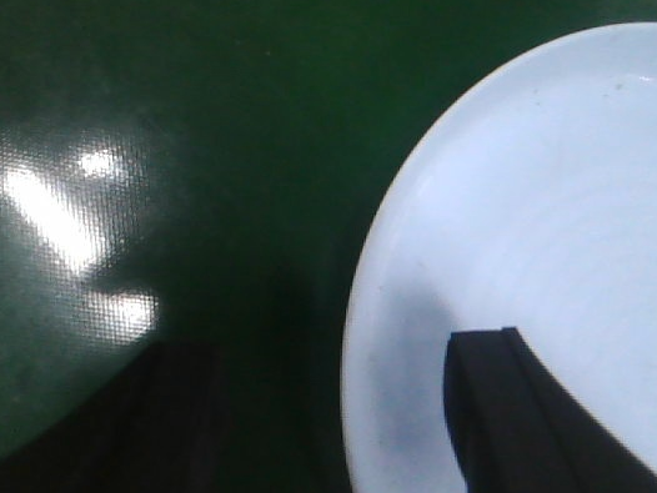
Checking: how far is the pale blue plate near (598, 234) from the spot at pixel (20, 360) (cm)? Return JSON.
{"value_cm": 16.0}
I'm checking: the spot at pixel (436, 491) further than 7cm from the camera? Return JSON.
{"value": true}
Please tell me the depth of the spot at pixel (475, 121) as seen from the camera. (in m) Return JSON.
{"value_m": 0.168}
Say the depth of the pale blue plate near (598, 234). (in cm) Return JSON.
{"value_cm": 18.1}
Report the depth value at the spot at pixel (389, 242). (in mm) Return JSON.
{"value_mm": 162}
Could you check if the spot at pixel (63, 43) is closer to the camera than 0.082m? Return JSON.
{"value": false}
